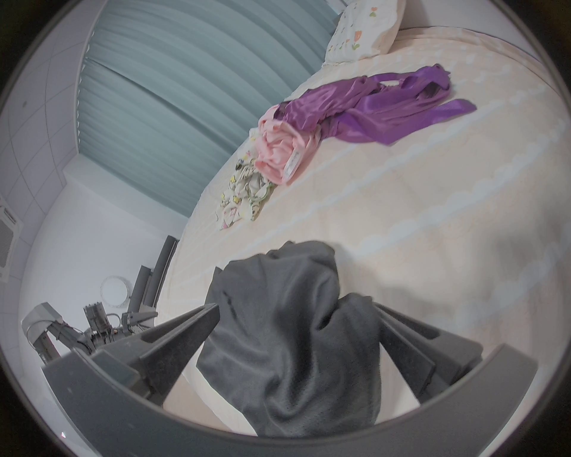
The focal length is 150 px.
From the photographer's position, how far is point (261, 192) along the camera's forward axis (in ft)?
1.020

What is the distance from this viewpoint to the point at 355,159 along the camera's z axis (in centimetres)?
18.5

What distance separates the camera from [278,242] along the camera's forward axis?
0.225 meters

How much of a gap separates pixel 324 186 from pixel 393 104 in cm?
15.1

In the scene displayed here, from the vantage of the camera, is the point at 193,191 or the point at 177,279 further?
the point at 193,191

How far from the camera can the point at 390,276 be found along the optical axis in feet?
0.338

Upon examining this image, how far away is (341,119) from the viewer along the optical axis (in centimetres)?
20.0

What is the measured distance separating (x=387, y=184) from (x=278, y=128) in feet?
0.679

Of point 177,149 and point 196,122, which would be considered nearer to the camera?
point 196,122

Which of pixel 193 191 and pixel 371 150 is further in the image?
pixel 193 191

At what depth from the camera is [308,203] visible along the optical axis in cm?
21.5

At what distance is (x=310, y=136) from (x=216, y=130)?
1.590m

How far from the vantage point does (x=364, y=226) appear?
0.139 m

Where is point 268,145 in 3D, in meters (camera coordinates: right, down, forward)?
(-0.030, -0.149, 0.257)

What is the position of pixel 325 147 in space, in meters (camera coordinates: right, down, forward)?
(0.072, -0.145, 0.250)

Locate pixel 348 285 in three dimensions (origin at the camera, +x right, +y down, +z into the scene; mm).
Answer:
(56, 49, 125)

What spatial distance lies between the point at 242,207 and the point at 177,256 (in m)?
0.968

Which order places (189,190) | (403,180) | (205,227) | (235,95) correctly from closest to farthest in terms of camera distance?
1. (403,180)
2. (205,227)
3. (235,95)
4. (189,190)

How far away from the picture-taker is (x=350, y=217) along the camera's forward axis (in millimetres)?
156

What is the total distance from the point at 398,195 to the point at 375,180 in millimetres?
35

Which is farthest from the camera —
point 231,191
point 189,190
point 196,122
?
point 189,190

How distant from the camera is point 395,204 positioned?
124 mm

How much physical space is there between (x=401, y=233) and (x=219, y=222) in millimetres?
428
